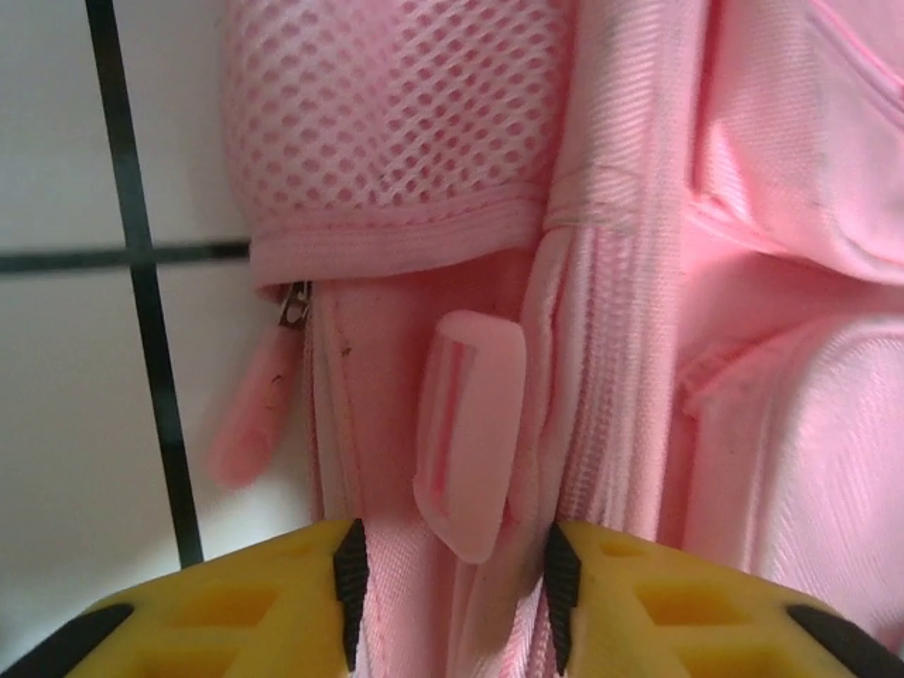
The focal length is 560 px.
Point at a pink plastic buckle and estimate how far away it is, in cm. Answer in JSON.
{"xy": [472, 396], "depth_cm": 8.6}
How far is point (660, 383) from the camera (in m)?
0.10
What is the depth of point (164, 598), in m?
0.07
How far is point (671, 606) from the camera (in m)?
0.07
